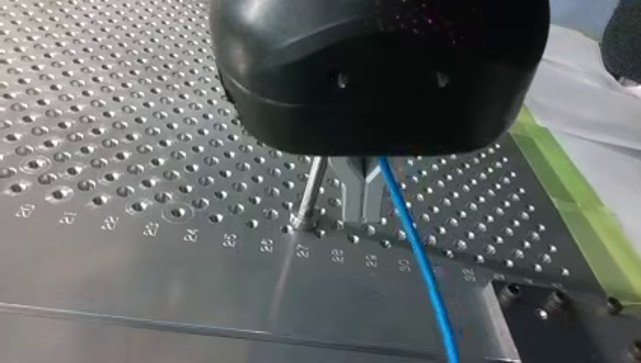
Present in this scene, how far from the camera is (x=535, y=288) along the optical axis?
0.27 meters

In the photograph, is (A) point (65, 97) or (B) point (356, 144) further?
(A) point (65, 97)

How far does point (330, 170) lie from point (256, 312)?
129 mm

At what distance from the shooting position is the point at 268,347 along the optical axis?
0.20 meters

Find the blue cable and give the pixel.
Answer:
[422,265]

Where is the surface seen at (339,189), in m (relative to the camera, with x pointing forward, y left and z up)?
(0.301, -0.009, 0.004)

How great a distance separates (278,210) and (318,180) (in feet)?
0.12

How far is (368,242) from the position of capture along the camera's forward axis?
0.885ft

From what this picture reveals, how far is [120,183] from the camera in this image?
257mm

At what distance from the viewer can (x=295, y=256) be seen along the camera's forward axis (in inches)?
9.75

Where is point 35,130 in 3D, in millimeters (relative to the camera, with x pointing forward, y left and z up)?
(274, 172, 39)

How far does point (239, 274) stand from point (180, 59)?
0.22m

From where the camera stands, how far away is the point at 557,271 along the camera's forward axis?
0.29 m

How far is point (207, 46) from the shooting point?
0.41m

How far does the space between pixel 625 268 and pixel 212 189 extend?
0.914ft

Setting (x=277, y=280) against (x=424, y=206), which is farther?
(x=424, y=206)

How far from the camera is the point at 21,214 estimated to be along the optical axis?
8.85 inches

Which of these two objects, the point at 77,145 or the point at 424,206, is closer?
the point at 77,145
